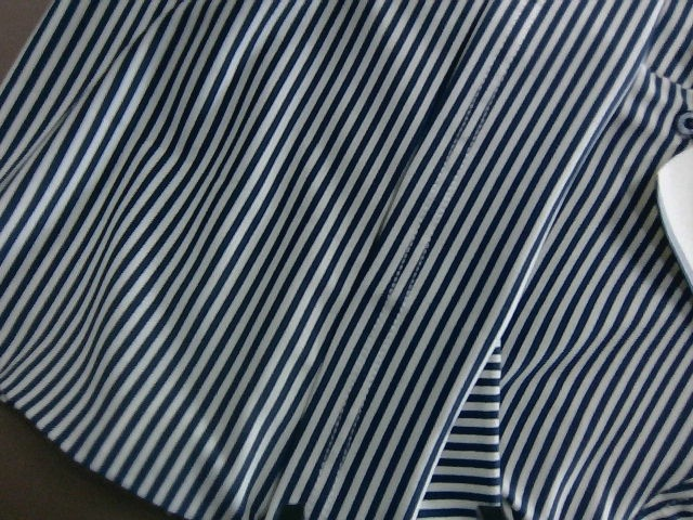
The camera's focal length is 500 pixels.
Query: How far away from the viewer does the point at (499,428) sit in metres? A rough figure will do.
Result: Maybe 0.20 m.
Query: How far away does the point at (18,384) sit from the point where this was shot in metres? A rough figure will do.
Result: Looks like 0.19 m.
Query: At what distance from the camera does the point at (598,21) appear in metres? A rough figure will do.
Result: Roughly 0.21 m.
